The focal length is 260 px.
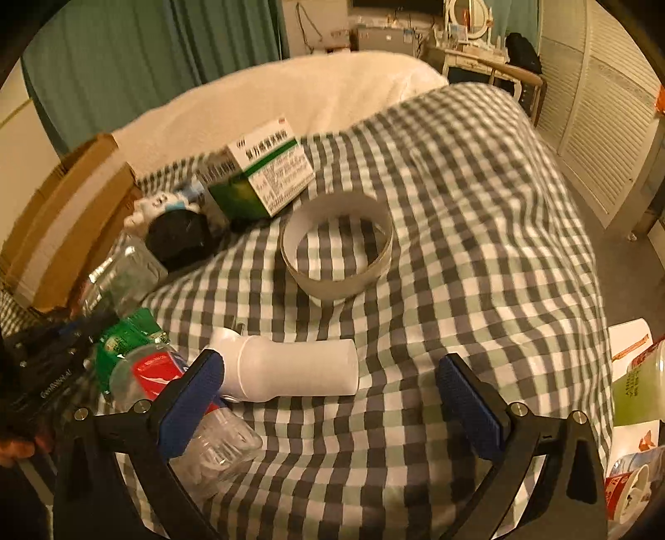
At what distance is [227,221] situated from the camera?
265mm

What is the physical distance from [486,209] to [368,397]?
151mm

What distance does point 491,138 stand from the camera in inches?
7.16

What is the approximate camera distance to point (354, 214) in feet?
0.712

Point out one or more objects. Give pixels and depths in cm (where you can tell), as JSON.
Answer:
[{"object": "white tape ring", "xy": [336, 249]}, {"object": "checked cloth", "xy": [477, 258], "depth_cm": 14.0}]

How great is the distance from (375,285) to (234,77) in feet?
1.988

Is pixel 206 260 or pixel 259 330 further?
pixel 206 260

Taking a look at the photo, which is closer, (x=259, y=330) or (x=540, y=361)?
(x=540, y=361)

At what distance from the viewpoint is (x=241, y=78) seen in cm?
41.7

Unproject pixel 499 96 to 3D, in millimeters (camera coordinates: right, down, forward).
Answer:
(216, -236, 217)

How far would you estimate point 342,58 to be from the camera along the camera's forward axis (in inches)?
17.25

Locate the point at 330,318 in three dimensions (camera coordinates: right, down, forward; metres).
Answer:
(-0.003, 0.029, 0.180)

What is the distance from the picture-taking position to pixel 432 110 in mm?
235

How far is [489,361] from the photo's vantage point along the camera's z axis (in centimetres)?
10.5

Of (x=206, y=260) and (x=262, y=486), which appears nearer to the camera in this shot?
(x=262, y=486)

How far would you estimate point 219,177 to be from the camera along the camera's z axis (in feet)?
0.690

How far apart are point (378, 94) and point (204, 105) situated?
1.125 feet

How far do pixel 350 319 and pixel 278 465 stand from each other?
0.107 meters
